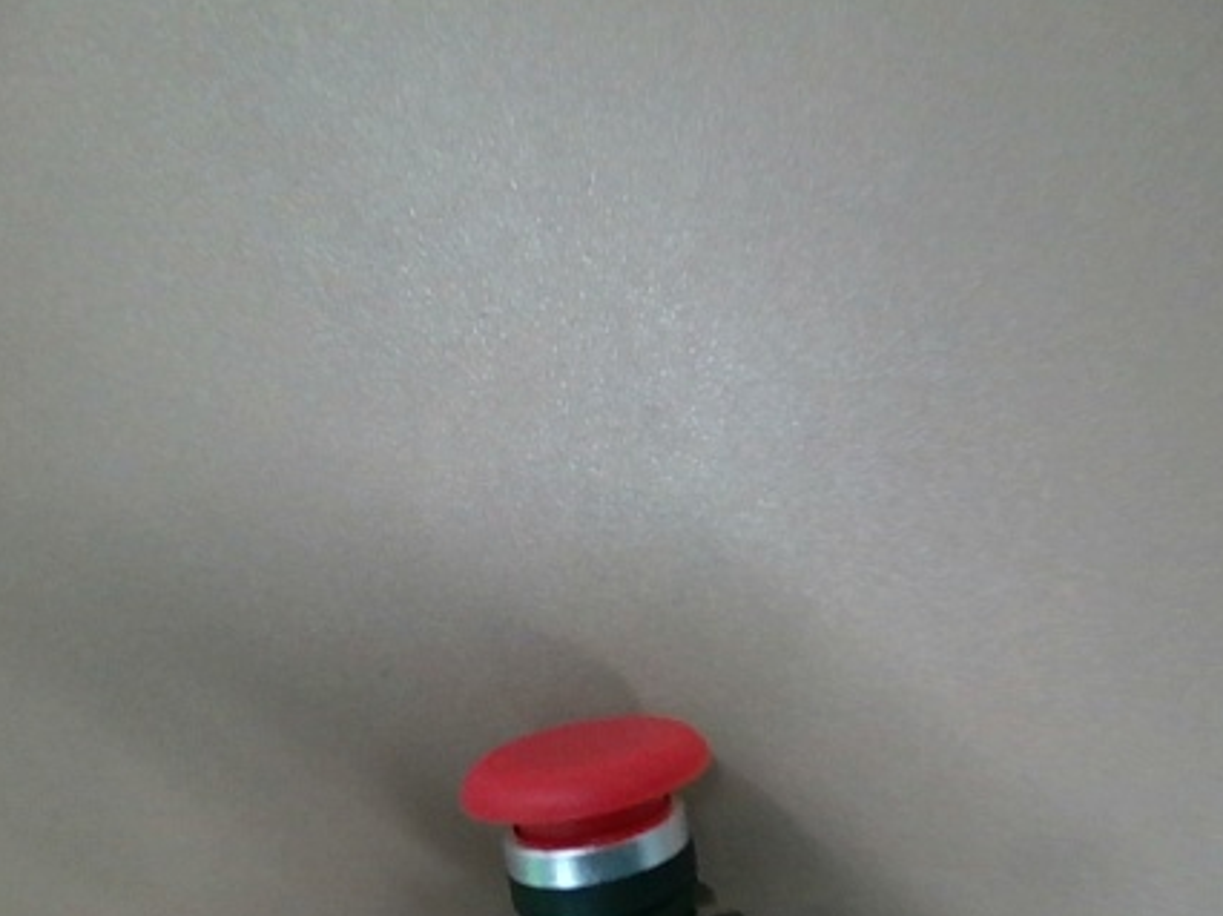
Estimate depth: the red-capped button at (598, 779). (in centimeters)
About 16.9 cm

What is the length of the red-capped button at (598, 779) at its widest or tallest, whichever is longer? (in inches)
About 1.5 in

